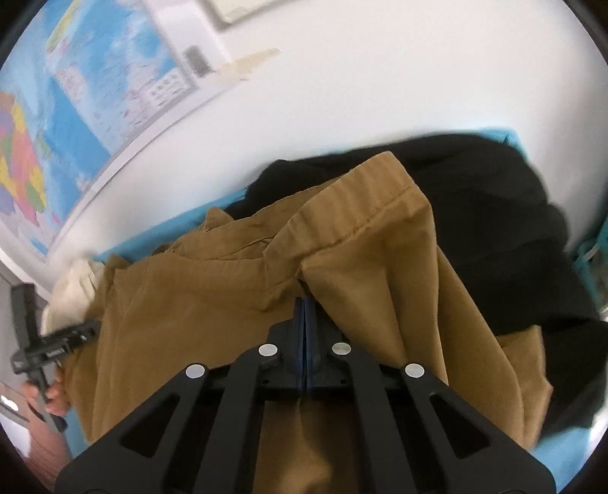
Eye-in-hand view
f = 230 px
Question: So how far away from us is the spot at pixel (221, 68) in this picture?
a. 5.1 inches b. 8.0 inches
Answer: a. 5.1 inches

Question: Please report the distance between the lens and the spot at pixel (354, 215).
a. 21.5 inches b. 4.4 inches c. 47.2 inches d. 9.8 inches
Answer: b. 4.4 inches

Question: Need depth of the spot at pixel (390, 228) from the camera.
a. 4.3 inches b. 7.2 inches
Answer: a. 4.3 inches

Question: distance from camera to the spot at pixel (322, 312)?
a. 0.4 inches b. 1.9 inches c. 4.1 inches d. 0.9 inches
Answer: c. 4.1 inches

Question: What depth would a depth sensor at the camera report for the spot at pixel (106, 247)?
a. 56.9 inches b. 12.2 inches c. 122.6 inches d. 26.4 inches
Answer: b. 12.2 inches

Question: From the camera's point of view, is the spot at pixel (470, 81) or the spot at pixel (127, 197) farther away?
a. the spot at pixel (127, 197) b. the spot at pixel (470, 81)
Answer: a. the spot at pixel (127, 197)

